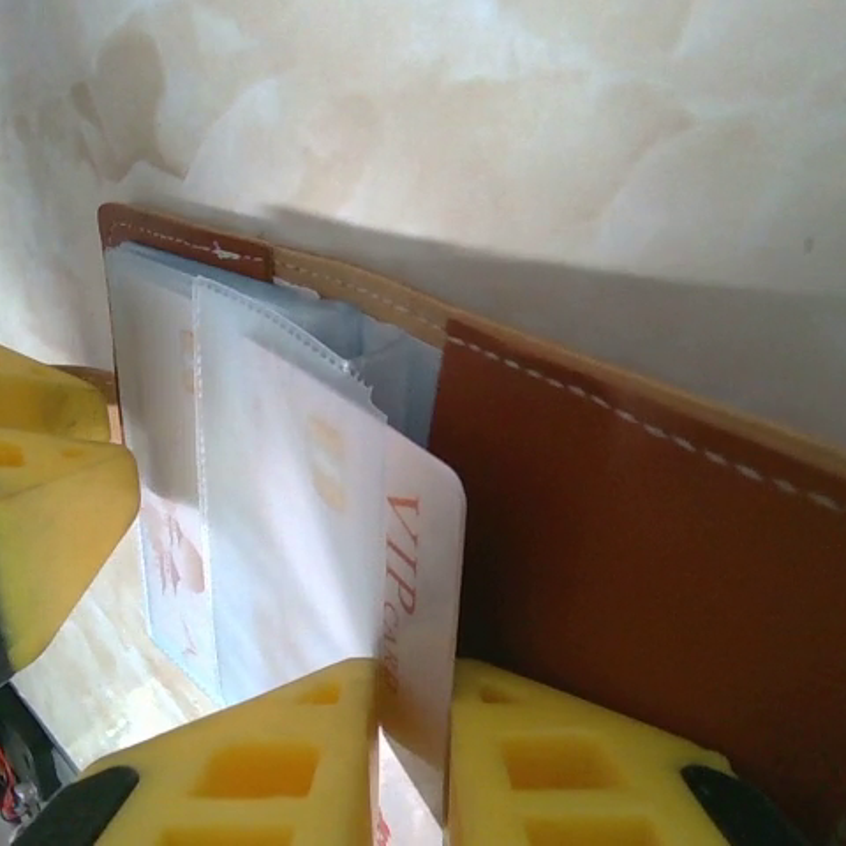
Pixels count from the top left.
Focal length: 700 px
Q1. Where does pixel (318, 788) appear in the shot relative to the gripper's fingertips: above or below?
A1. Below.

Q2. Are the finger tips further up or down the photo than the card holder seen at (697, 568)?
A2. Down.

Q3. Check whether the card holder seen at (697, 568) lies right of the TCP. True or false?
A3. True.

